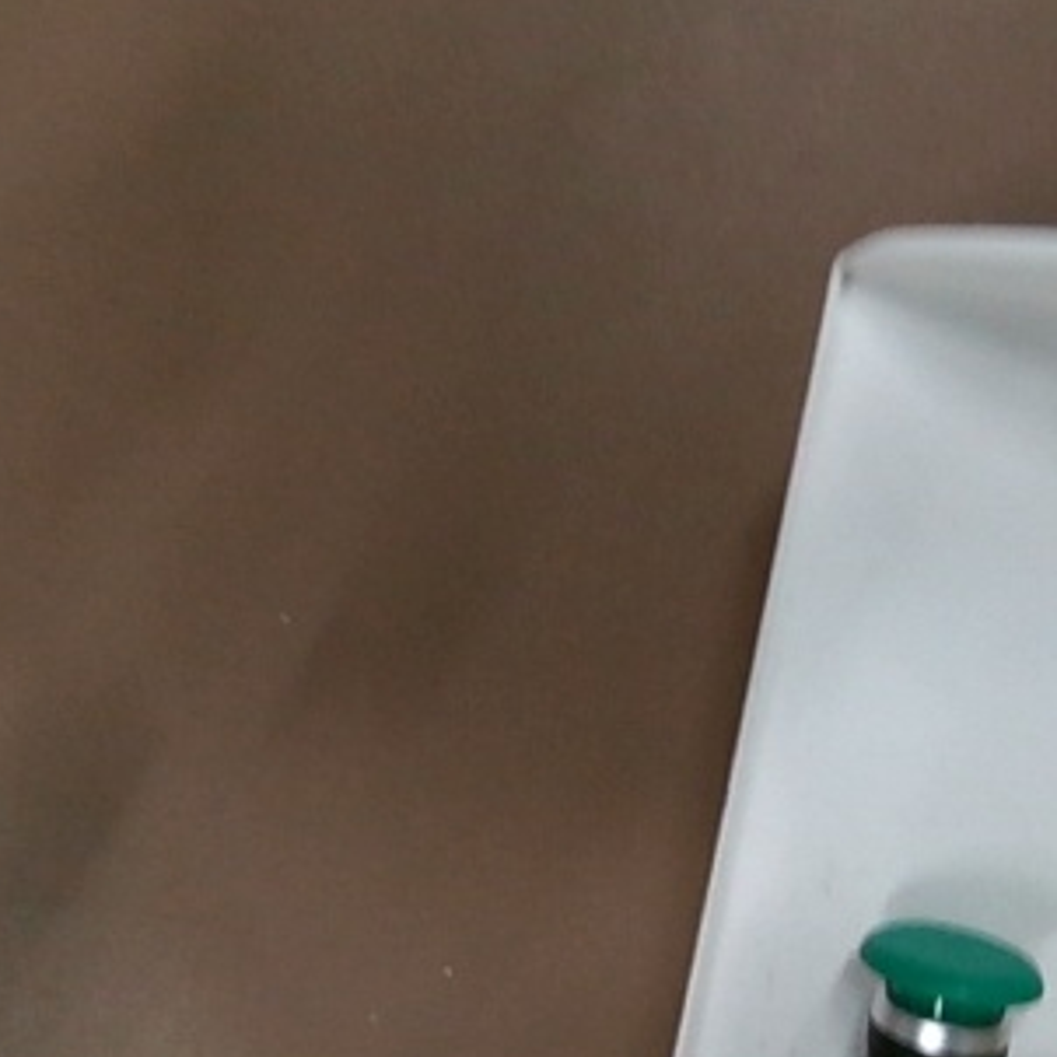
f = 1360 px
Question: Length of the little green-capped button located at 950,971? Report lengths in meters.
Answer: About 0.037 m.

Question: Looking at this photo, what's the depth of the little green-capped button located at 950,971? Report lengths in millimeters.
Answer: About 274 mm.

